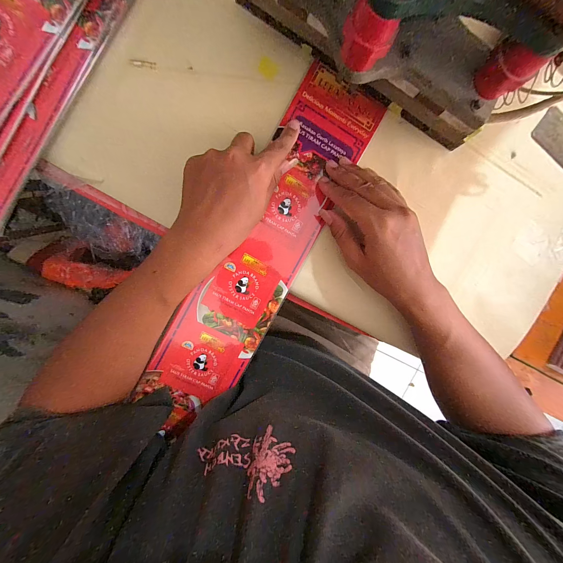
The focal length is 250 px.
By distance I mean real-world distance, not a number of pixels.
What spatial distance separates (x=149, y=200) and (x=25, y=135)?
0.13 meters

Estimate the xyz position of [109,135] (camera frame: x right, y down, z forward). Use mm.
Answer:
(-193, -165, 283)

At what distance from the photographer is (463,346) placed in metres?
0.28

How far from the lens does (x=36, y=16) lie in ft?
0.81

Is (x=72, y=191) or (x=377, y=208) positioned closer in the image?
(x=377, y=208)

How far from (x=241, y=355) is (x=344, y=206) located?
21.4 cm

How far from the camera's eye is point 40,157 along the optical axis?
27.4 cm

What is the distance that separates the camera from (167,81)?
0.28 meters

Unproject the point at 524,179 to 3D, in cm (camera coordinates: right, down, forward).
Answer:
(31.8, -13.4, 33.0)

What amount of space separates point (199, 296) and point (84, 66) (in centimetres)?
27.2

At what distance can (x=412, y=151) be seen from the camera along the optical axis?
315 mm

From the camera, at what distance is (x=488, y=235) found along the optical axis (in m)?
0.33

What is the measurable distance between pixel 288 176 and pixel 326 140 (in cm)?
6.5

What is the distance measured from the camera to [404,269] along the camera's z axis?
0.846 feet

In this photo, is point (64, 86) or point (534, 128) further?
point (534, 128)

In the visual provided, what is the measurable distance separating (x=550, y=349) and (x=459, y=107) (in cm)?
37.0

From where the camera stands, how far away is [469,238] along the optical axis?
331mm

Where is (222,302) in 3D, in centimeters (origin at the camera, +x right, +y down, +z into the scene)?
(-7.1, 2.5, 30.3)

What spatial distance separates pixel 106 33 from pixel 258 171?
23.1 centimetres

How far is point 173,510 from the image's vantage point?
26.5 centimetres

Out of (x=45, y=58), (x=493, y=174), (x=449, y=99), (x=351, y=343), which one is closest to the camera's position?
(x=449, y=99)

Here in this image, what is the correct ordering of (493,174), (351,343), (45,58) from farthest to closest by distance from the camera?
(351,343)
(493,174)
(45,58)

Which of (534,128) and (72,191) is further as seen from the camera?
(534,128)
